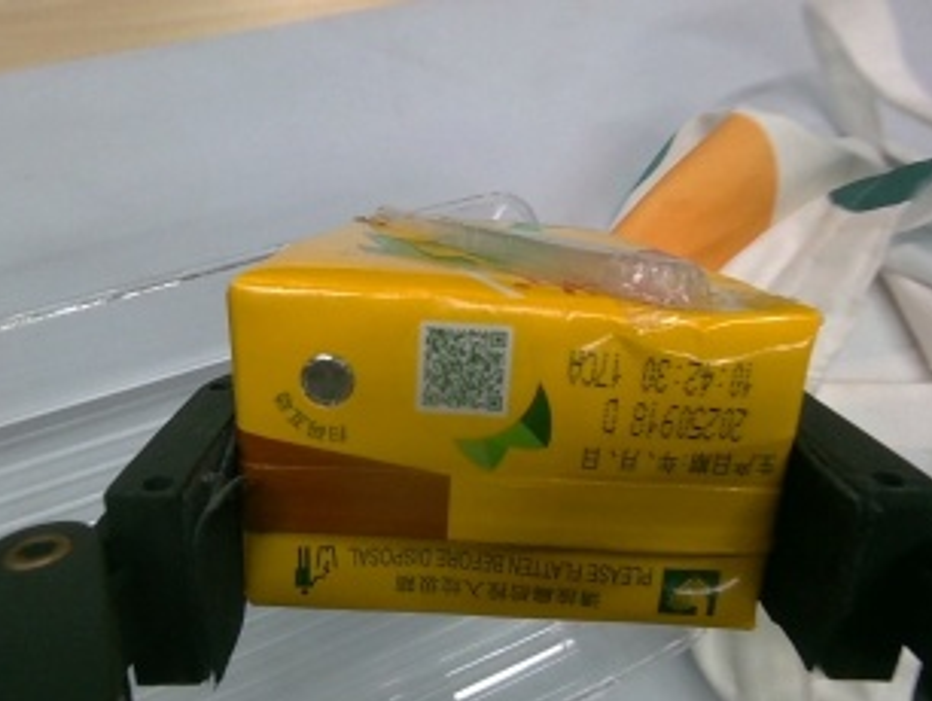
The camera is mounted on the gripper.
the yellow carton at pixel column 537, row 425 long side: 0.064 m
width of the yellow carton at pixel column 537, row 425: 0.041 m
